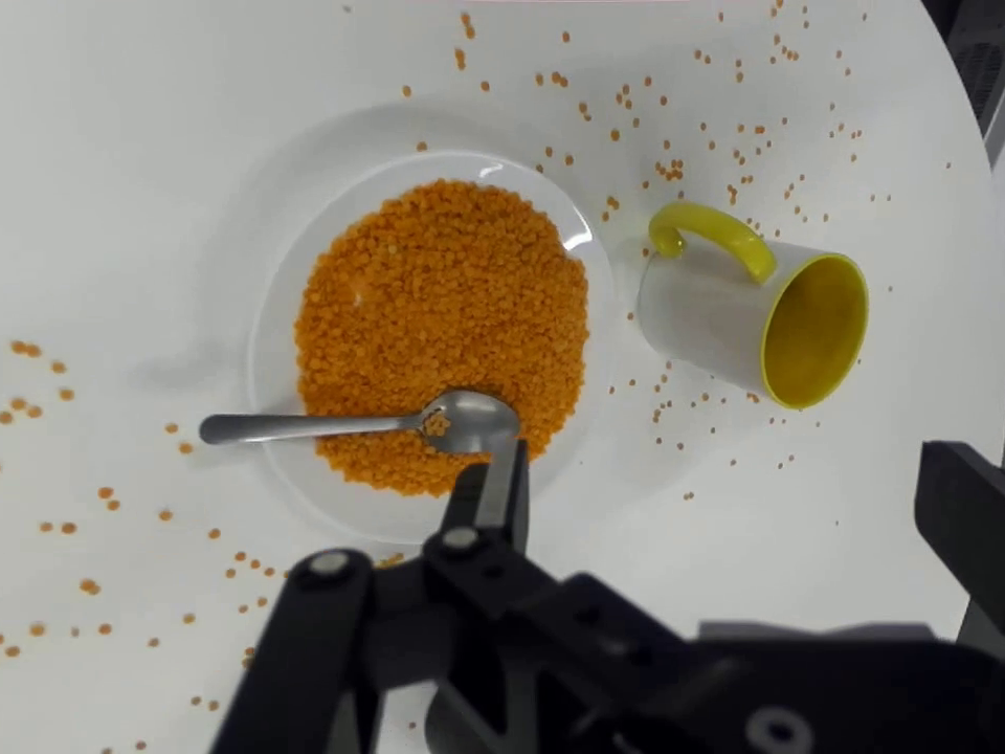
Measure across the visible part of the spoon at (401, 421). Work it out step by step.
Actual size ≈ 14.3 cm
Endpoints: (202, 421), (518, 421)
Apparent size = 518 − 202 = 316 px
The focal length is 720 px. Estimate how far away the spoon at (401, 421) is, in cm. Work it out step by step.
Distance = focal length × actual size / apparent size = 720 × 14.3 / 316 = 32.6 cm
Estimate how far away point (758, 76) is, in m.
0.419
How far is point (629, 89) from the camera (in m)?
0.370
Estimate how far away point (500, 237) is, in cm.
32.8
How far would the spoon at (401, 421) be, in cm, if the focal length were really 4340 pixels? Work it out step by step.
Distance = focal length × actual size / apparent size = 4340 × 14.3 / 316 = 196.4 cm
